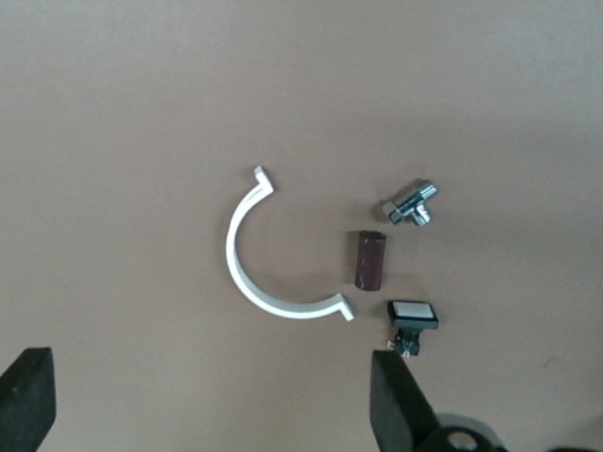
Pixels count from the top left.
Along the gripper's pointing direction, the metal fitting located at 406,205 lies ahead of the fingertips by 0.408m.
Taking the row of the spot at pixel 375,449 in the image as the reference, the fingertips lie above it.
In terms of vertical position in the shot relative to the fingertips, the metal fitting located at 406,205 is further up.
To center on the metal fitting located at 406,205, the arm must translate right.
